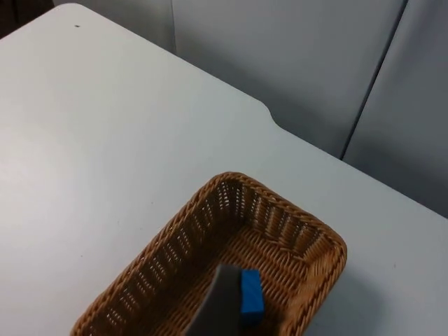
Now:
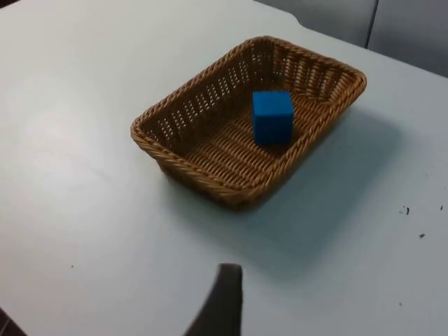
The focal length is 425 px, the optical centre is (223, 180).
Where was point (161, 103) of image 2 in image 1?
[107, 295]
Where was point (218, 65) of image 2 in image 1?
[177, 223]
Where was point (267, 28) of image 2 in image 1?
[236, 127]
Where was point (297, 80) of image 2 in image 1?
[269, 226]
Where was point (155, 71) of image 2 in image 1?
[105, 196]
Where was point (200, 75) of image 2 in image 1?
[156, 241]
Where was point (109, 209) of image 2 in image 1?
out of view
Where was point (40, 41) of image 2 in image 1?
out of view
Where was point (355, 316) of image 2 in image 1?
out of view
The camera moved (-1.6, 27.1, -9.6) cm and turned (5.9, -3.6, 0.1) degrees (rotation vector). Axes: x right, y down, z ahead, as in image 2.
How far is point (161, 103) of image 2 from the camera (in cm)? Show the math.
Same point in image 1: (107, 295)
Lens distortion: small
With the camera's turn undone = (107, 295) rotated by (-5.9, 3.6, -0.1) degrees = (132, 342)
Parallax in y = 342 - 103 = 239 px
Pixels from centre = 342 - 180 = 162 px
Depth = (focal length · move down - pixels from centre · move ahead) / parallax = (425 · 27.1 - 162 · (-9.6)) / 239 = (11517.5 - (-1555.2)) / 239 = 13072.7 / 239 = 54.7 cm
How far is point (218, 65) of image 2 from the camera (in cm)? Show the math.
Same point in image 1: (177, 223)
Lens distortion: small
With the camera's turn undone = (177, 223) rotated by (-5.9, 3.6, -0.1) degrees = (203, 268)
Parallax in y = 268 - 65 = 203 px
Pixels from centre = 268 - 180 = 88 px
Depth = (focal length · move down - pixels from centre · move ahead) / parallax = (425 · 27.1 - 88 · (-9.6)) / 203 = (11517.5 - (-844.8)) / 203 = 12362.3 / 203 = 60.9 cm
